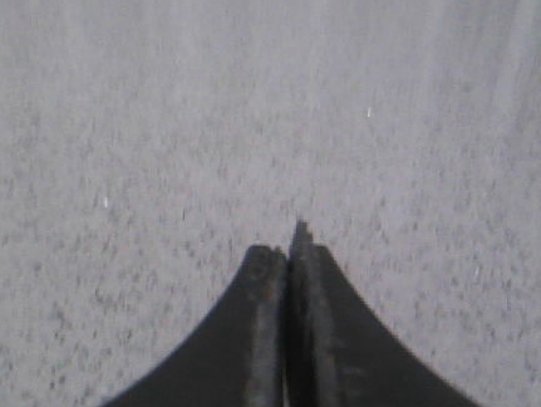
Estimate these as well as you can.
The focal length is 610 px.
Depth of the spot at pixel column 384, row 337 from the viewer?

I'd say 87 millimetres.

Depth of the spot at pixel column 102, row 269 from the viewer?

I'd say 224 millimetres.

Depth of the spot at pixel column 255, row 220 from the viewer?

I'd say 255 millimetres.

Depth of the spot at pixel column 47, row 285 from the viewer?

I'd say 215 millimetres.

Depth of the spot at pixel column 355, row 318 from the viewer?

I'd say 92 millimetres.

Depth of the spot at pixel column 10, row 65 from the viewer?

I'd say 376 millimetres.

